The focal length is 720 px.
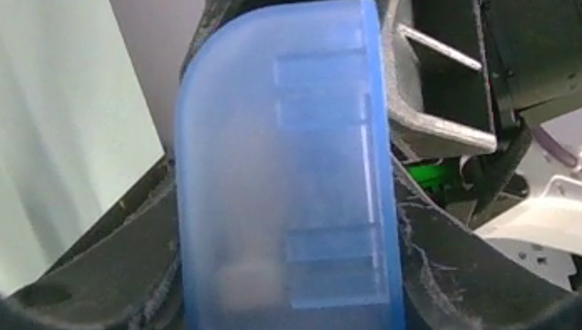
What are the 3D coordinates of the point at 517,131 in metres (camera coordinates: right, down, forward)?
(0.103, -0.016, 0.325)

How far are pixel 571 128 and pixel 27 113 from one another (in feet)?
1.79

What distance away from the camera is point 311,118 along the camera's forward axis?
77 millimetres

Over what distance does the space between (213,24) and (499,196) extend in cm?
23.1

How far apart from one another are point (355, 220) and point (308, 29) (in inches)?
0.83

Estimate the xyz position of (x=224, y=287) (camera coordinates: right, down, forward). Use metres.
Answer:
(-0.007, 0.013, 0.078)

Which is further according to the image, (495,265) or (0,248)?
(0,248)

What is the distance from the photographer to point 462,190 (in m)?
0.33

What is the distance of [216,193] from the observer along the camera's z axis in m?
0.08

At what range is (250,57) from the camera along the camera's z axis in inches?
3.06

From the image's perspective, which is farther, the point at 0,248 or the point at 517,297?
the point at 0,248

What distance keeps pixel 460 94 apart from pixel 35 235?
36.5 centimetres

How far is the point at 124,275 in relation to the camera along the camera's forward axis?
0.09 meters

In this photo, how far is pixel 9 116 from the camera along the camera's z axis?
1.595ft

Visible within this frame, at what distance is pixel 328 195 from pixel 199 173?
14 millimetres

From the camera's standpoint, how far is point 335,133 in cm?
7.7

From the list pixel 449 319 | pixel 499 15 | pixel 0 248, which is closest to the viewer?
pixel 449 319

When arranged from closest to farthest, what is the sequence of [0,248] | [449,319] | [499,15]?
[449,319]
[499,15]
[0,248]

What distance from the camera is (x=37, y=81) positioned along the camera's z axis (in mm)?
535

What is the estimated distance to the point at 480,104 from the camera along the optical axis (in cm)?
20.2

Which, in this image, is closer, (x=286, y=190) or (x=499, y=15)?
(x=286, y=190)

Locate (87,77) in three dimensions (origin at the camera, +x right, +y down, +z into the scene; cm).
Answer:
(-17.4, -7.6, 61.7)
